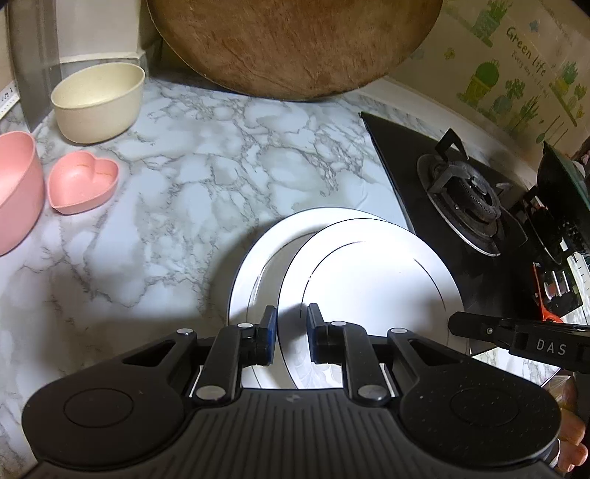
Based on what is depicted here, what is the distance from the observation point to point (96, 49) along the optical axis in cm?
22.8

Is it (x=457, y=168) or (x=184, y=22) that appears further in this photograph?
(x=457, y=168)

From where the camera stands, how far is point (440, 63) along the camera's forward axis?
422 millimetres

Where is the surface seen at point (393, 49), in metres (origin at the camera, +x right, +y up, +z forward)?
(0.148, 0.286, 0.308)

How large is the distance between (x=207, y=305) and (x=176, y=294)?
24 millimetres

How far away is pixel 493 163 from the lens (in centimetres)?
62.2

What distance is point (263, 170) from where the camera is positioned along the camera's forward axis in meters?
0.281

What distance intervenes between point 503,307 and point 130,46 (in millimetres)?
609

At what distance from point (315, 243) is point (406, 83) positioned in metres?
0.495

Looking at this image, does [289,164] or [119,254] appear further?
[289,164]

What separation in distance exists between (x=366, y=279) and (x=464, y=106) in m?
0.600

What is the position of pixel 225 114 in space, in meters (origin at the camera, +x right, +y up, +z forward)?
(-0.085, 0.168, 0.317)

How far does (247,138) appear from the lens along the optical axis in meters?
0.303

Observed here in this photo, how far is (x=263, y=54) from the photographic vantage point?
29.9 cm

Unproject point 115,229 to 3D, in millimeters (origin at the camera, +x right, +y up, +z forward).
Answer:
(-144, 13, 193)

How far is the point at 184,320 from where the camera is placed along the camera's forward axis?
0.177 m

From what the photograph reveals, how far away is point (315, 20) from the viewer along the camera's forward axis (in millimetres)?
262

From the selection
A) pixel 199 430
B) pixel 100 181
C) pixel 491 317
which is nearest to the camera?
pixel 199 430

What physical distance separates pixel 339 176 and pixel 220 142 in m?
0.142

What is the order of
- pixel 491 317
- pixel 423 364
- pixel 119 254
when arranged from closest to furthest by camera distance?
pixel 423 364
pixel 491 317
pixel 119 254

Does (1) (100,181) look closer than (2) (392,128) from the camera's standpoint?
Yes

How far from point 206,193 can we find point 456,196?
0.336 m

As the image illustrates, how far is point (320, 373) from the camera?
150mm
